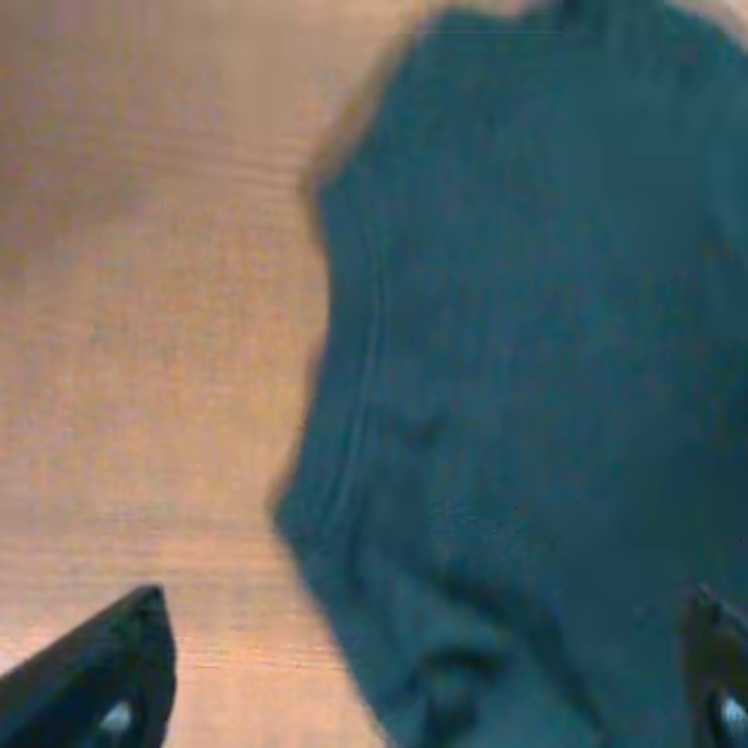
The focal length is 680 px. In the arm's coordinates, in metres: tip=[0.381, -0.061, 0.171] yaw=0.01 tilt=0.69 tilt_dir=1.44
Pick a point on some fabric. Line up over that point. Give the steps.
Fabric: at (711, 359)
Going straight down, the gripper lands at: (374, 566)
Gap right in the image ≈ 0.147 m
Gap up in the image ≈ 0.091 m
Image right, in the arm's axes = (cos(yaw), sin(yaw)) = (cos(0.01), sin(0.01)) = (1.000, 0.010)
Image up, in the arm's axes = (-sin(yaw), cos(yaw)) = (-0.010, 1.000)
Move = gap right × image right + gap up × image up = 0.147 × (1.000, 0.010) + 0.091 × (-0.010, 1.000) = (0.146, 0.092) m
Goal = tip + move = (0.381, -0.061) + (0.146, 0.092) = (0.527, 0.031) m
Distance to move = √(0.146² + 0.092²) = 0.173 m
Lined up to begin with (within 0.02 m)? 0.173 ≥ 0.02, so no
